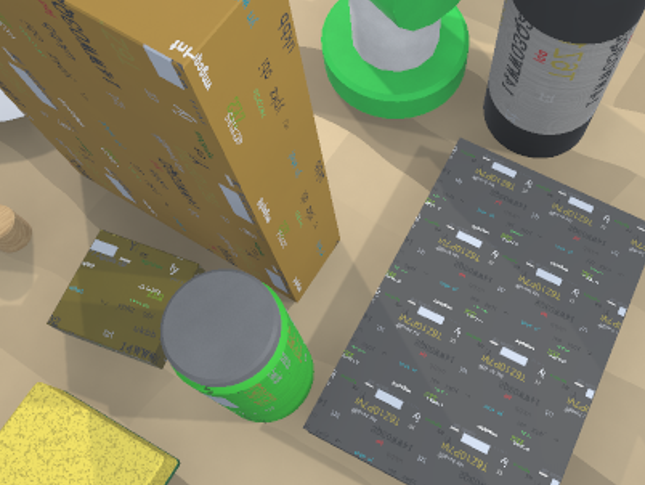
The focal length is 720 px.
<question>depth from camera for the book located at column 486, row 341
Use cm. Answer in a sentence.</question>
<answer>The camera sees the book located at column 486, row 341 at a depth of 49.0 cm.</answer>
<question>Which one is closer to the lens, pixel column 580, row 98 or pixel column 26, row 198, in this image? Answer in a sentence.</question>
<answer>Of pixel column 580, row 98 and pixel column 26, row 198, the camera is closer to pixel column 580, row 98.</answer>
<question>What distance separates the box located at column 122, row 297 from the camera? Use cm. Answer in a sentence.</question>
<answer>From the lens, the box located at column 122, row 297 is about 52.5 cm away.</answer>
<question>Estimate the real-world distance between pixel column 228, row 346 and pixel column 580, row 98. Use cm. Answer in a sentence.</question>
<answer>From pixel column 228, row 346 to pixel column 580, row 98 it is 28.7 cm.</answer>
